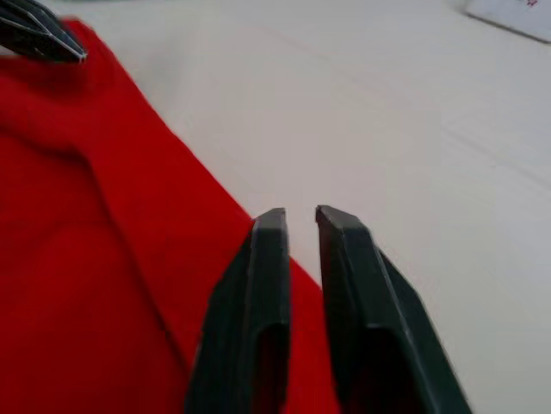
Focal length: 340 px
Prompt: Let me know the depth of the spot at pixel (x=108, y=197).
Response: Looks like 16.9cm.

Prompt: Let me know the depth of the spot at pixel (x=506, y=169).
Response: Looks like 24.1cm.

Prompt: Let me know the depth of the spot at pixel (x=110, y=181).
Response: Looks like 17.6cm.

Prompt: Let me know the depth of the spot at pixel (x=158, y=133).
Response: Looks like 21.9cm.

